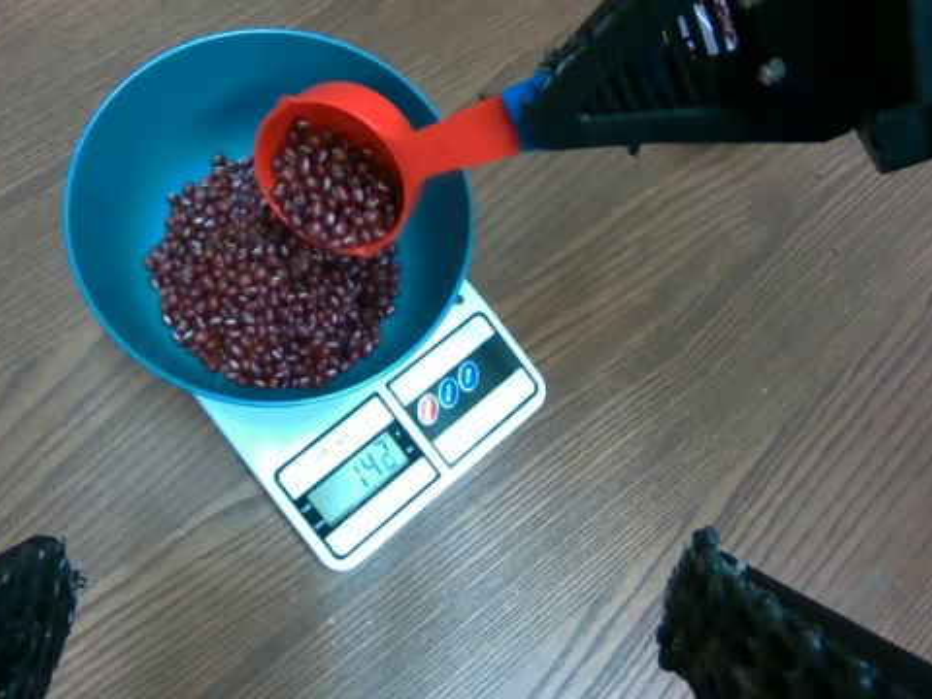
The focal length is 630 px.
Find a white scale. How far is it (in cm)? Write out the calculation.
Position in the image: (360, 455)
Edges: (266, 490), (495, 317)
Span in the image = sqrt((495 - 266)^2 + (490 - 317)^2) = 287 px
Real span: about 15.1 cm
Distance from the camera = focal length * real span / span in the image = 630 * 15.1 / 287 = 33.1 cm
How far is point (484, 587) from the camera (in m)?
0.33
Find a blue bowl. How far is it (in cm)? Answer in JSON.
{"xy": [187, 107], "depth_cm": 29.4}
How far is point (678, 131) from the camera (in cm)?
17.7
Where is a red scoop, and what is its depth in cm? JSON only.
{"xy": [470, 138], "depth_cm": 20.4}
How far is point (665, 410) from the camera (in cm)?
36.9
